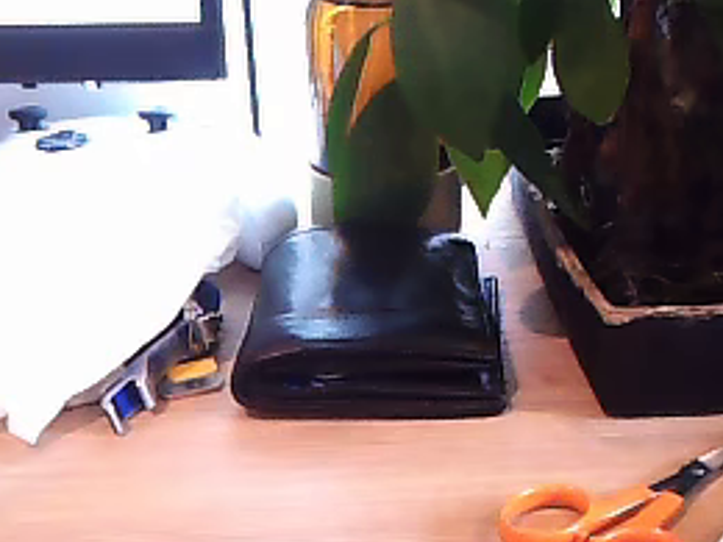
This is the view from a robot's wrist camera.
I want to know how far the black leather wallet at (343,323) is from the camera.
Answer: The image puts the black leather wallet at (343,323) at a depth of 44.1cm.
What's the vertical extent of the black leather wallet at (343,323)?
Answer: In this pose, the height of the black leather wallet at (343,323) is 2.6cm.
